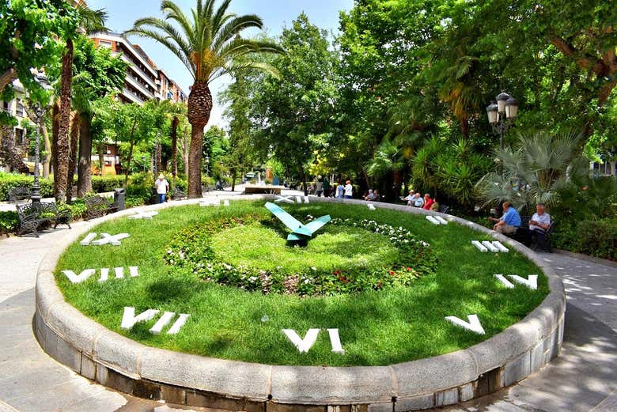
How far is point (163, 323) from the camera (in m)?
4.504
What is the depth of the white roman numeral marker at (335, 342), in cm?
415.2
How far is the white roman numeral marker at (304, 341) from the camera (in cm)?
417.6
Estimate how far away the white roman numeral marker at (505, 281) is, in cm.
595.5
